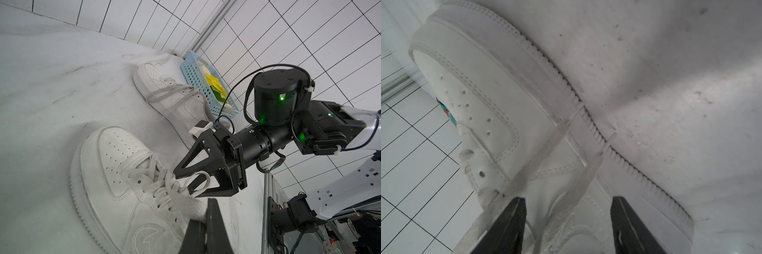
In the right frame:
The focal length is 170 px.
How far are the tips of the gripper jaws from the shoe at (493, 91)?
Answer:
Close to 7.4cm.
